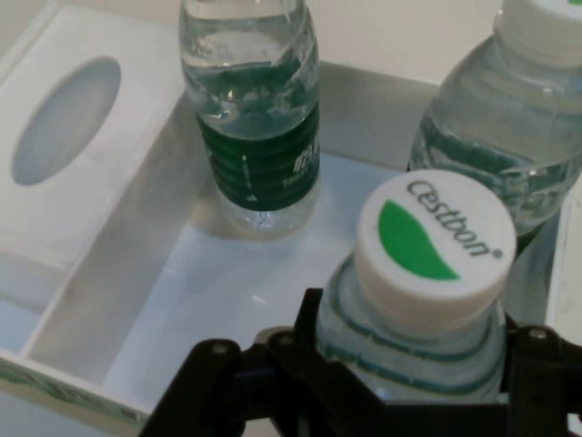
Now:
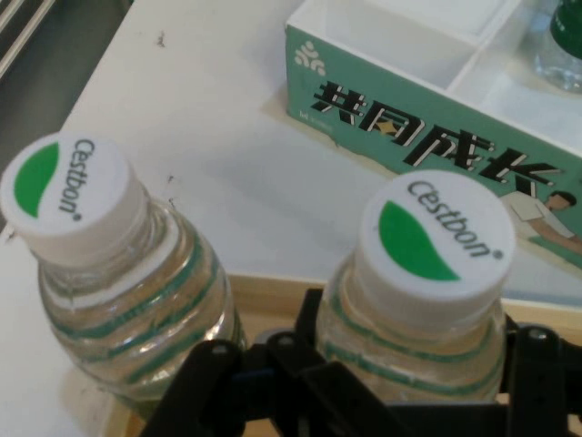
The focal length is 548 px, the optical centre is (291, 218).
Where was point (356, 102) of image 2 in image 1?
out of view
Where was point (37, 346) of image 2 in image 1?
out of view
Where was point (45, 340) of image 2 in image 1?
out of view
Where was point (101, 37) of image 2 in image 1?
out of view
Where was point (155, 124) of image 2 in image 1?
out of view
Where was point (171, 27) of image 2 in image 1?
out of view
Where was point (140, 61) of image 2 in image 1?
out of view
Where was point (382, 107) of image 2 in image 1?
out of view
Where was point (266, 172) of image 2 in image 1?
out of view
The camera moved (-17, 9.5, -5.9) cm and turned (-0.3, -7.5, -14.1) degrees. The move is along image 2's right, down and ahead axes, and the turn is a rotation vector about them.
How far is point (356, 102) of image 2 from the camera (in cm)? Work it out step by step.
In image 1: out of view, so can't triangulate
Estimated depth ~ 33.7 cm
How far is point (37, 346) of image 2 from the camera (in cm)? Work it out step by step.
In image 1: out of view, so can't triangulate
Estimated depth ~ 31.5 cm
